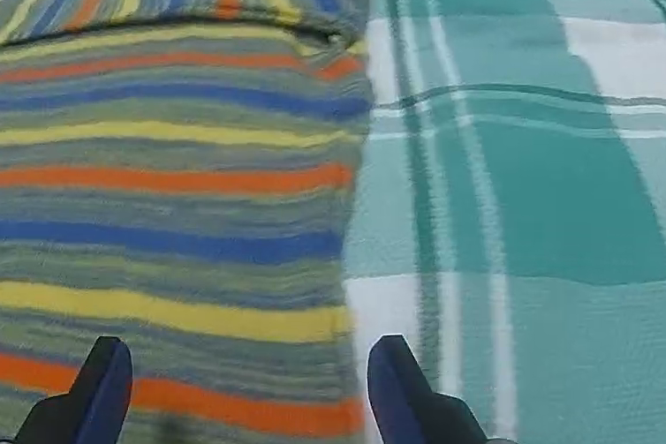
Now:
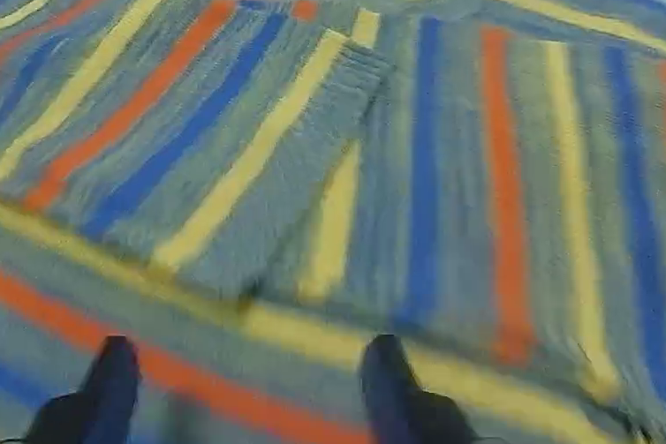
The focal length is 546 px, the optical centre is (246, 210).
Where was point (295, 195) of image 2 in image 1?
[111, 6]
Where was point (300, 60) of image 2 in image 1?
out of view
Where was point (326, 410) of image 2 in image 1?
[135, 55]
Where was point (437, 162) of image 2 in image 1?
out of view
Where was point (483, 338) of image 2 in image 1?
[213, 14]
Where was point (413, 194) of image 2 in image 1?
out of view
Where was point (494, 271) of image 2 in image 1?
out of view
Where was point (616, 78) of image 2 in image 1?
out of view
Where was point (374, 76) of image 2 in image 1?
out of view
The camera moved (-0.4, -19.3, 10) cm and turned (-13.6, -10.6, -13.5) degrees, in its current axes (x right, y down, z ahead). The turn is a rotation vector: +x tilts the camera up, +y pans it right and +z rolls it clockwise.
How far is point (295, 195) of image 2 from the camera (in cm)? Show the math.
Match in image 1: (111, 6)
Lens distortion: too large to triangulate
Depth ~ 16.9 cm
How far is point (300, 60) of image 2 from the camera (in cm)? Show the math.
Match in image 1: out of view, so can't triangulate
Depth ~ 19.7 cm
